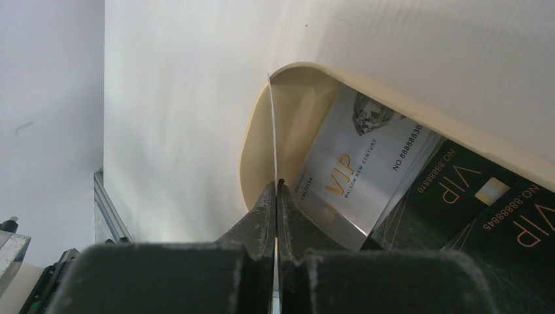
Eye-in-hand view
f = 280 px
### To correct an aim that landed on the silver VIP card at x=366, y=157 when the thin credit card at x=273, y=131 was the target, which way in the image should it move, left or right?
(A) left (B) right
(A)

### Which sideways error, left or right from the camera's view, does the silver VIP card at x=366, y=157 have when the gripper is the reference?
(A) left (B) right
(B)

